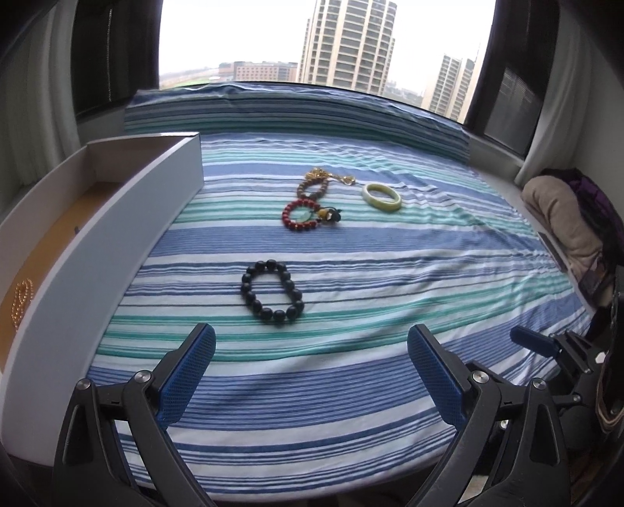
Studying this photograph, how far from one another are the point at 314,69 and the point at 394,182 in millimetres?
531

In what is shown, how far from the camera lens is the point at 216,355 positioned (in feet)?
0.652

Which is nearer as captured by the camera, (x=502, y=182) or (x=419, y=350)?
(x=419, y=350)

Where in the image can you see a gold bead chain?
(21, 302)

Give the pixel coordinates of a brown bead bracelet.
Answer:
(312, 188)

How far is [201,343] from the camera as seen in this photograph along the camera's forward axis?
0.099 m

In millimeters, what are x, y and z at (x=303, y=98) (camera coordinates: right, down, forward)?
(-17, -450, 571)

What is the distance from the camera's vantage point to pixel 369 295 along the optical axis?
0.270m

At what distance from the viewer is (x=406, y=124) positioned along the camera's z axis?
2.122 feet

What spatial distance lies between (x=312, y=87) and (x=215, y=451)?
2.812 feet

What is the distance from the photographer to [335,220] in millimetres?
358

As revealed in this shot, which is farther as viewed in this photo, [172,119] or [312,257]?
[172,119]

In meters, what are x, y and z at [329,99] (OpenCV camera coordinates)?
(0.058, -0.458, 0.584)

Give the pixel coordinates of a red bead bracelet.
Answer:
(300, 213)

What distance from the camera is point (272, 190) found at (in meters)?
0.394

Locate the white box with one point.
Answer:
[97, 249]

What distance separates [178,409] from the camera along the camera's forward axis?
68 mm

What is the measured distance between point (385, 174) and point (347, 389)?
46.0 centimetres

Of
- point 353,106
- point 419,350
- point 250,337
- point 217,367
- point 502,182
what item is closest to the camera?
point 419,350

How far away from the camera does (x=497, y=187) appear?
0.674 meters

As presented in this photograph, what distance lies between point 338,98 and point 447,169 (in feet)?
1.320

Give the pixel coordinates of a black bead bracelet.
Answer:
[272,291]

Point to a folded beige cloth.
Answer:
[562,218]
